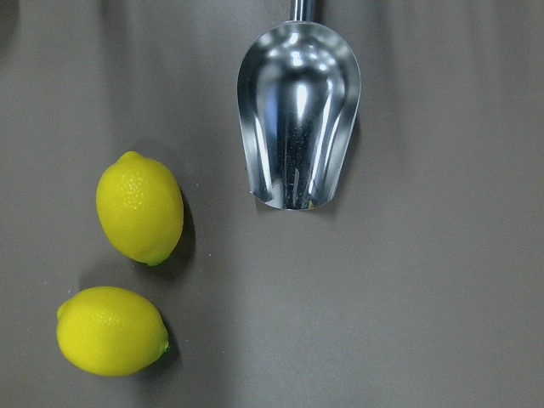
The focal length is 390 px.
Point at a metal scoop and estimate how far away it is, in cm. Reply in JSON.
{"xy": [299, 76], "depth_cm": 31.0}
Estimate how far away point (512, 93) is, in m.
0.338
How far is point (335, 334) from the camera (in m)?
0.352
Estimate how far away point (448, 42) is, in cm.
34.1
